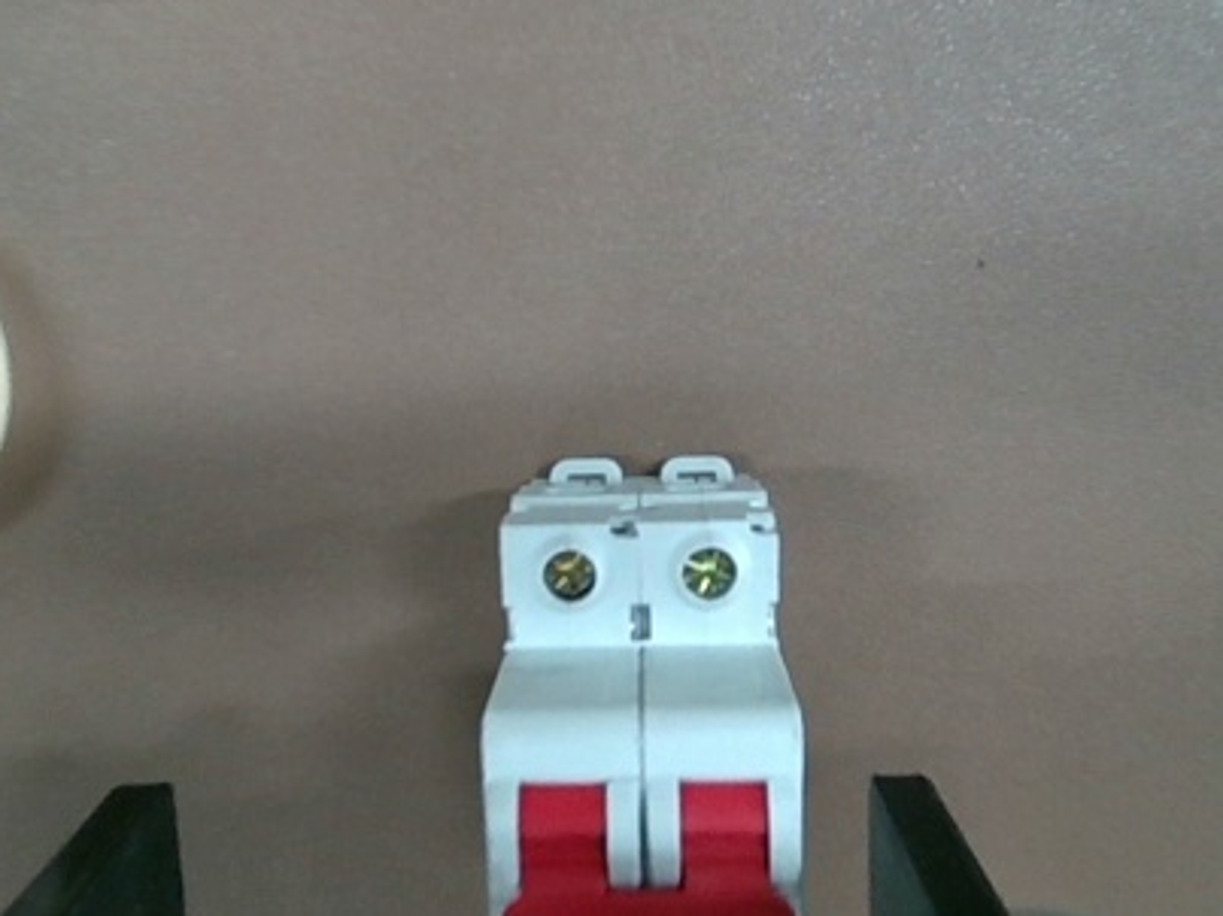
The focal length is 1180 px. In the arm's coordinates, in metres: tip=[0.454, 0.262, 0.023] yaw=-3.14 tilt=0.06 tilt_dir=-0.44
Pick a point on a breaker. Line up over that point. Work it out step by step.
Breaker: at (641, 777)
Spot straight below the gripper: (524, 802)
Error right in the picture ≈ 0.017 m
Error up in the picture ≈ 0.018 m
Picture right, in the arm's axes = (cos(yaw), sin(yaw)) = (cos(-3.14), sin(-3.14)) = (-1.000, -0.002)
Picture up, in the arm's axes = (-sin(yaw), cos(yaw)) = (0.002, -1.000)
Move = error right · picture right + error up · picture up = 0.017 · (-1.000, -0.002) + 0.018 · (0.002, -1.000) = (-0.017, -0.018) m
Goal = tip + move = (0.454, 0.262) + (-0.017, -0.018) = (0.437, 0.244) m
Length of the move = √((-0.017)² + (-0.018)²) = 0.025 m
Already lined up (within 0.02 m)? 0.025 ≥ 0.02, so no
